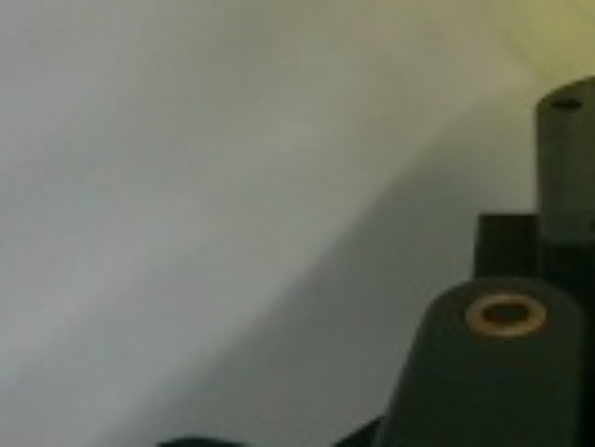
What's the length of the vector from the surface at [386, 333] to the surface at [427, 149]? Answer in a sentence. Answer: The actual distance between the surface at [386, 333] and the surface at [427, 149] is close to 2 cm.
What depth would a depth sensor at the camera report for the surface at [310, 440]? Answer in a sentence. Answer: The surface at [310, 440] is at a depth of 11 cm.
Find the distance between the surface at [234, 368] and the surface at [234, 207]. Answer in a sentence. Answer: Measured in 3D, the distance from the surface at [234, 368] to the surface at [234, 207] is 2 cm.
